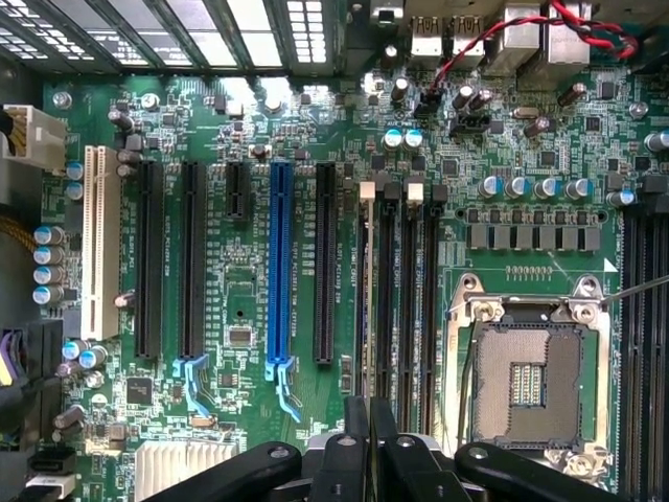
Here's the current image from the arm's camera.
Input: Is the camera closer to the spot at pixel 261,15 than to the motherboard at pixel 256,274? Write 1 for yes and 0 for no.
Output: 1
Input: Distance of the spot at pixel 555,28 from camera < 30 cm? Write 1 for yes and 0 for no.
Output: 1
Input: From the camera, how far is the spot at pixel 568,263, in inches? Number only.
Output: 7.5
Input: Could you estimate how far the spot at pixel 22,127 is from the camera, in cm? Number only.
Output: 16.6
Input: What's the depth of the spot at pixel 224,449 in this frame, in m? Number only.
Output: 0.190
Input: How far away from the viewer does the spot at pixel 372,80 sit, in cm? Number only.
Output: 19.3
